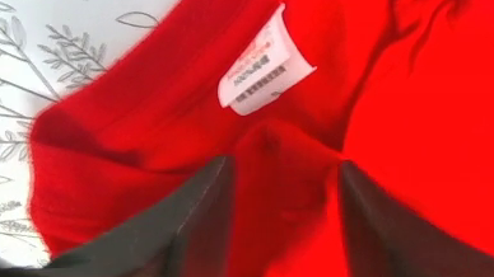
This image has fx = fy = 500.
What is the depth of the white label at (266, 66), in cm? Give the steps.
Actual size ≈ 1.6 cm
Opposite edges: (246, 50), (291, 85)
Size in pixels = sqrt((291 - 246)^2 + (85 - 50)^2) = 57 px
Distance = focal length * actual size / size in pixels = 500 * 1.6 / 57 = 14.0 cm
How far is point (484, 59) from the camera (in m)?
0.164
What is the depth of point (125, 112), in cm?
15.8
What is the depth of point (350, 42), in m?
0.155
